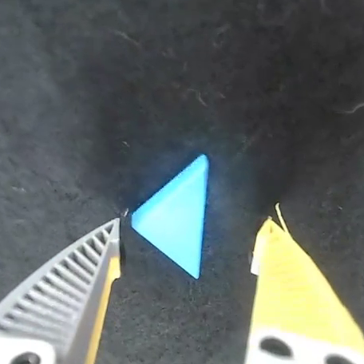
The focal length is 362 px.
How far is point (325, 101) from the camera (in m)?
0.113
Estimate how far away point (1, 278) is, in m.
0.139
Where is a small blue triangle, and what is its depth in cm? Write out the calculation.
Pixel: (175, 216)
Opposite edges: (134, 211), (204, 217)
Size in pixels = sqrt((204 - 134)^2 + (217 - 211)^2) = 70 px
Actual size ≈ 2.4 cm
Depth = focal length * actual size / size in pixels = 362 * 2.4 / 70 = 12.4 cm
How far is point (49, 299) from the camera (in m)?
0.089
